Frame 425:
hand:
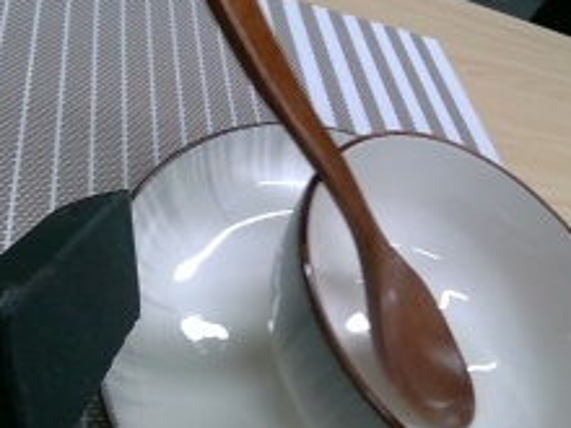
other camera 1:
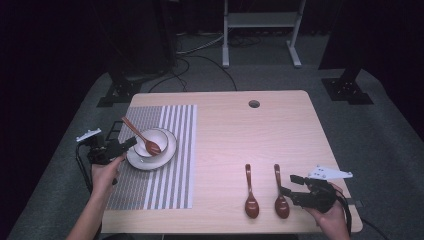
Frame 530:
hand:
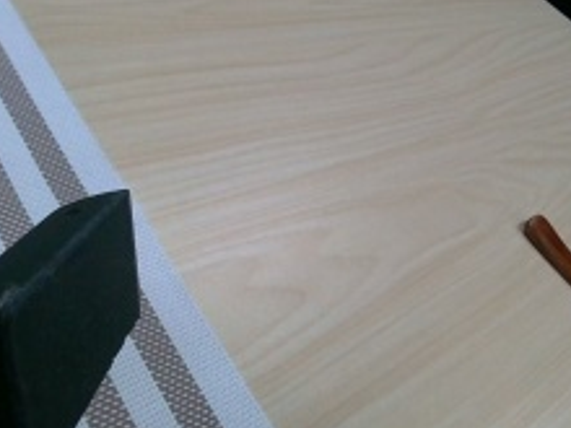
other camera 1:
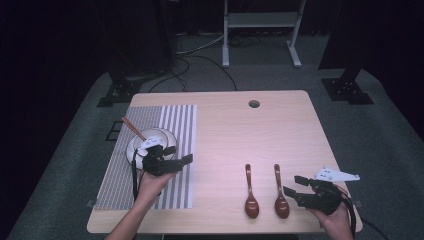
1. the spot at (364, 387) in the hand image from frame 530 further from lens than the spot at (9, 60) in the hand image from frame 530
no
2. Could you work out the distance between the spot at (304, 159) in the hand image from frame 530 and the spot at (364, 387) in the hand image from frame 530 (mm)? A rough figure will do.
around 115 mm
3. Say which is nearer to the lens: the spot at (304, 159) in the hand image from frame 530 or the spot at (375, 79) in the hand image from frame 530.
the spot at (304, 159) in the hand image from frame 530
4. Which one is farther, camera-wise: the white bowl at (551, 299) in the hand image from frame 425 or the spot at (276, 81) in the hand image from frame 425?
the white bowl at (551, 299) in the hand image from frame 425
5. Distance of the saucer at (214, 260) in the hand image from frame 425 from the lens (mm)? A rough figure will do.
around 211 mm
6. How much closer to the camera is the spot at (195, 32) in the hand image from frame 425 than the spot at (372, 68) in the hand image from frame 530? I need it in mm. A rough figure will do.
52 mm
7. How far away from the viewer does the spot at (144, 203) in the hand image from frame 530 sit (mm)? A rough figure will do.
around 229 mm
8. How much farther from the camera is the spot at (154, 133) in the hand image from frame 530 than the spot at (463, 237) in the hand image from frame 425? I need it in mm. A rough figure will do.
52 mm
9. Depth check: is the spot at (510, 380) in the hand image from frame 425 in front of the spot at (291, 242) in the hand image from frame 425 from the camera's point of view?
no
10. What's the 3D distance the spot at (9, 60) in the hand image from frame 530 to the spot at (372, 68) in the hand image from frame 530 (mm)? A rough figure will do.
around 205 mm
